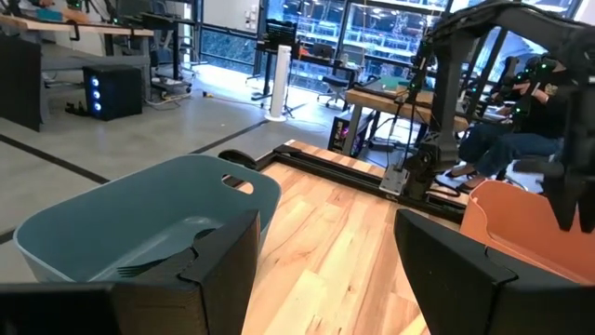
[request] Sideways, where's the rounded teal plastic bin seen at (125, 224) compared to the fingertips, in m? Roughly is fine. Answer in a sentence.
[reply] The side-to-side move that centers the gripper on the rounded teal plastic bin seen at (125, 224) is 0.25 m left.
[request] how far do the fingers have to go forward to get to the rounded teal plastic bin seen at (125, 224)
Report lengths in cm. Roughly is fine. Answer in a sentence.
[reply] To be level with the rounded teal plastic bin seen at (125, 224), the gripper must still advance 26 cm.
